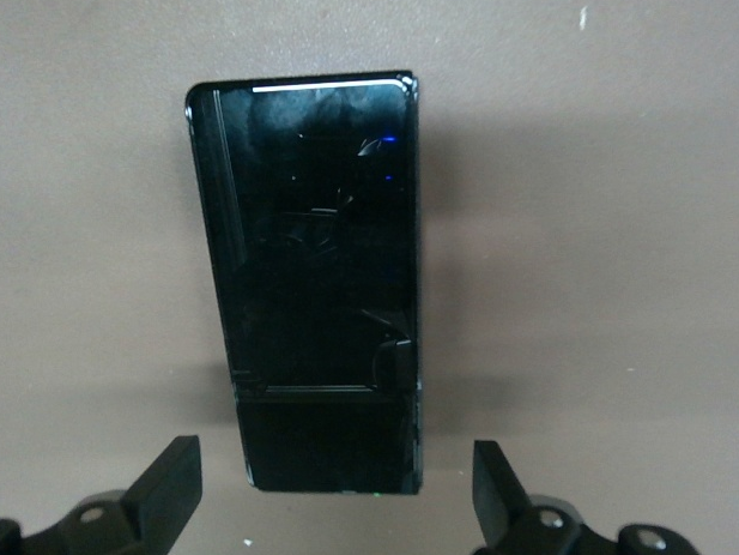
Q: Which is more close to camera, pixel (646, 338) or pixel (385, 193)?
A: pixel (385, 193)
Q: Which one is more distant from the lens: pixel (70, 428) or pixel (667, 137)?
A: pixel (70, 428)
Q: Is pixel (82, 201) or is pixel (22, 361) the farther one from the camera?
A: pixel (22, 361)
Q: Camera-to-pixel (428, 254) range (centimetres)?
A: roughly 16.5 cm
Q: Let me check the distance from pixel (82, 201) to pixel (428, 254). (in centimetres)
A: roughly 12.4 cm
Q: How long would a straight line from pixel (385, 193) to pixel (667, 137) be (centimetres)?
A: roughly 9.4 cm
